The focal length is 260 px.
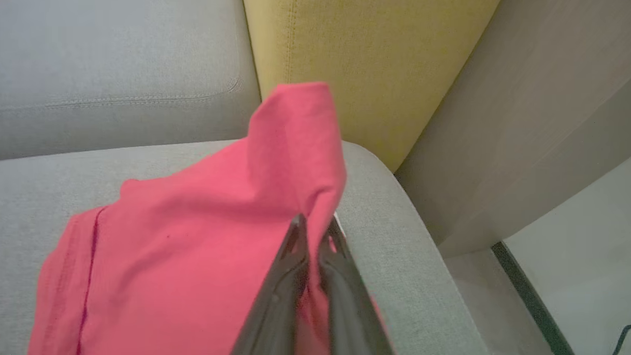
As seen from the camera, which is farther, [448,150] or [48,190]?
[448,150]

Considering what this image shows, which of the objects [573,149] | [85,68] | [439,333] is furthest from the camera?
[85,68]

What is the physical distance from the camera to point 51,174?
0.251m

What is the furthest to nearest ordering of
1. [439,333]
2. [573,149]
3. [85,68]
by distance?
[85,68]
[573,149]
[439,333]

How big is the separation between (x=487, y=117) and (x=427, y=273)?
290 mm

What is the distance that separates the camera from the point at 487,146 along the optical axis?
16.06 inches

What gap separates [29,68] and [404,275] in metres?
0.615

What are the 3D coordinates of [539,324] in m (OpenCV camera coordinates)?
(0.598, 0.391, 0.633)

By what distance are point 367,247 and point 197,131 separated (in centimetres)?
34.8

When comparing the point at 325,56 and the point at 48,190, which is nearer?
the point at 48,190

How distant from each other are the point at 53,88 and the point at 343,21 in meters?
0.437

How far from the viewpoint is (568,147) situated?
1.064 feet

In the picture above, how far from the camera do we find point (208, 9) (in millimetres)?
595

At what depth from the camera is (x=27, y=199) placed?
0.222 meters

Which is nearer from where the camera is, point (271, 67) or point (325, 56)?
point (325, 56)

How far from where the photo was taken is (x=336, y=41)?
12.93 inches

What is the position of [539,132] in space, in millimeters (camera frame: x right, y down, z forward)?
(292, -58, 334)

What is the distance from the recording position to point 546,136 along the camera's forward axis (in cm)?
32.7

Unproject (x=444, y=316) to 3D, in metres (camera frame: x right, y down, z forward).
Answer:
(0.117, 0.126, 0.219)

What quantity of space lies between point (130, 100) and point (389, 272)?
44.2 centimetres

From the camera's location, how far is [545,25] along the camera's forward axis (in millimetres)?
320

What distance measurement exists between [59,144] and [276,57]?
0.365 meters

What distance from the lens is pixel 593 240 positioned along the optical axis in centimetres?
53.1
